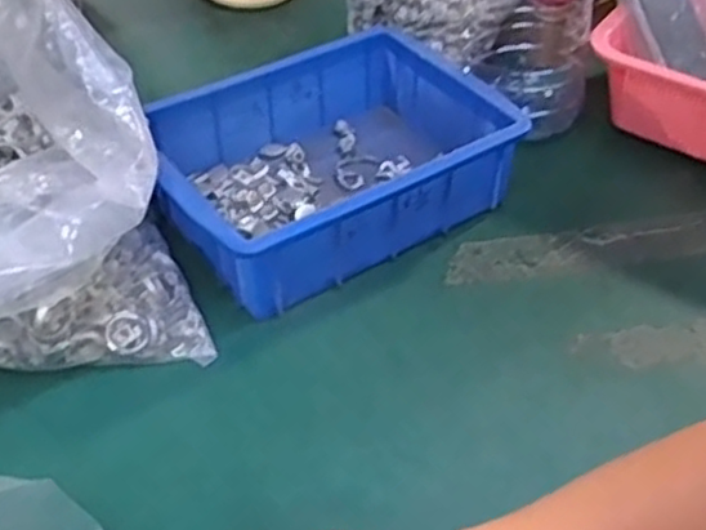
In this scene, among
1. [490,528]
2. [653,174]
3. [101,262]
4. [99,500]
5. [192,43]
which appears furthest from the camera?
[192,43]

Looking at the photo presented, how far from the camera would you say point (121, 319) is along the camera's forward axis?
1.721 feet

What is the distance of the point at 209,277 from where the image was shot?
581mm

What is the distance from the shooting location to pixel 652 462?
0.377 m

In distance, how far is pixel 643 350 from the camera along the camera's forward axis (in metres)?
0.537

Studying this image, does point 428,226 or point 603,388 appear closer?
point 603,388

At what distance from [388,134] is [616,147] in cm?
18.9

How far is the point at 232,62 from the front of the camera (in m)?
0.805

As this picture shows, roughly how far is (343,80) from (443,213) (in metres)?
0.157

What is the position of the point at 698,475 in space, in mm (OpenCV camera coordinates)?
(155, 94, 367)

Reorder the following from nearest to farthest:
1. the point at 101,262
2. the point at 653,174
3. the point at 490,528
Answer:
the point at 490,528, the point at 101,262, the point at 653,174

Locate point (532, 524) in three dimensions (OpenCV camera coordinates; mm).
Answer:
(79, 114, 363)

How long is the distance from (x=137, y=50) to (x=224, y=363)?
391mm

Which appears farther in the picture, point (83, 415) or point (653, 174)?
point (653, 174)

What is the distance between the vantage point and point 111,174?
0.460m

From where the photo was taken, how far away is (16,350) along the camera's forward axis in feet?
1.657

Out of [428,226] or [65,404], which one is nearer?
[65,404]

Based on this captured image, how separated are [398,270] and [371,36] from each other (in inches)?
8.25

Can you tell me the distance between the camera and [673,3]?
685 mm

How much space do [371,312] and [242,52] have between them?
365 mm

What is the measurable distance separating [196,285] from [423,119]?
241 millimetres

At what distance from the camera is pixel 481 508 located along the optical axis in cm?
44.8

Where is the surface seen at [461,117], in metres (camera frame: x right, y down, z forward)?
(0.084, -0.112, 0.658)
